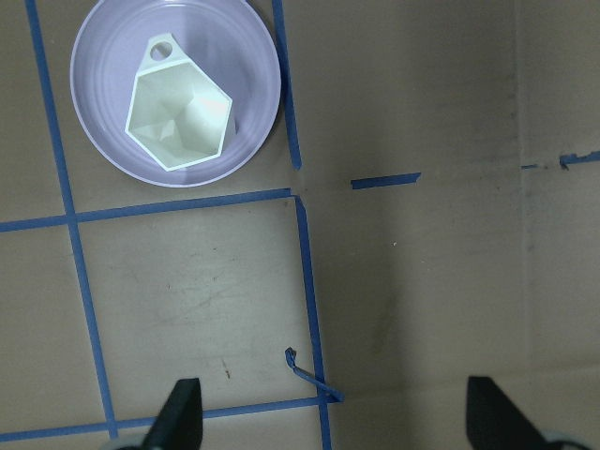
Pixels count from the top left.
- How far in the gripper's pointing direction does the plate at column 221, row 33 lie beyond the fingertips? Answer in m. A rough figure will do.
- 0.27 m
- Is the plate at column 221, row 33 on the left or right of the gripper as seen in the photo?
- left
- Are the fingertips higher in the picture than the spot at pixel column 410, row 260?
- no
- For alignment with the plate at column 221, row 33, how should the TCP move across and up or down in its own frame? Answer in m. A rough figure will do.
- left: 0.09 m, up: 0.21 m
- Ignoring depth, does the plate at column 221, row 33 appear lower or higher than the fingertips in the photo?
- higher
